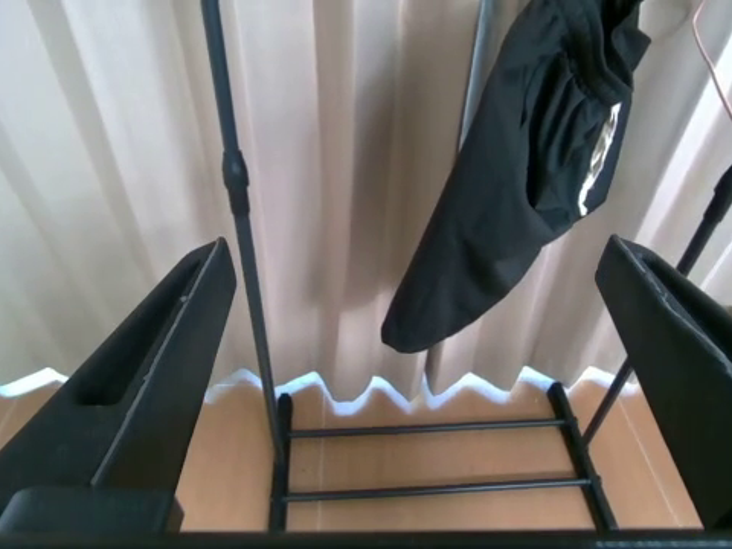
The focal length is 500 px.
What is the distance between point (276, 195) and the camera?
974 millimetres

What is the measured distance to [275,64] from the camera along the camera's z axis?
0.813 m

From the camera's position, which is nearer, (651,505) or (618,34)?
(618,34)

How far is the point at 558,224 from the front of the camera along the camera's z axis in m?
0.672

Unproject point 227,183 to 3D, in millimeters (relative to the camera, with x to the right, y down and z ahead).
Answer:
(-184, -121, 670)

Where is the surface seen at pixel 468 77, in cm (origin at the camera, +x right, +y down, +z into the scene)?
(17.0, -32.6, 80.9)

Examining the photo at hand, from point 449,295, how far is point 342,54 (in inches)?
17.17

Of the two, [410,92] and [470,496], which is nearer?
[410,92]

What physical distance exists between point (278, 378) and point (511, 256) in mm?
908

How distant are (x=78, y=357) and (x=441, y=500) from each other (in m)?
1.011

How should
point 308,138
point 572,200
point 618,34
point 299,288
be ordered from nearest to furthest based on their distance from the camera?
point 618,34, point 572,200, point 308,138, point 299,288

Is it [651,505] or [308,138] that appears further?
[651,505]

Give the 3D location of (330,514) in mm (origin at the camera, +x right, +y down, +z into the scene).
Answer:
(-83, 562, 1150)

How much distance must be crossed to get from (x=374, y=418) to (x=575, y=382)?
1.936ft

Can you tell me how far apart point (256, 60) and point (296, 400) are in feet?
3.022

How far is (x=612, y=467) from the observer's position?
123.9 cm

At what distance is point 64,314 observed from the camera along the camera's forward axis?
1216mm

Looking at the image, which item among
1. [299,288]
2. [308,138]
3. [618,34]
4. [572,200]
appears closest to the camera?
[618,34]

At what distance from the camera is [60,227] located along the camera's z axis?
3.371ft

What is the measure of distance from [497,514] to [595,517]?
0.230 meters

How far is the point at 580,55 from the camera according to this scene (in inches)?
20.80

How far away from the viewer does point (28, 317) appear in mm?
1219

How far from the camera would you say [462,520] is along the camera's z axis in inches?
44.95
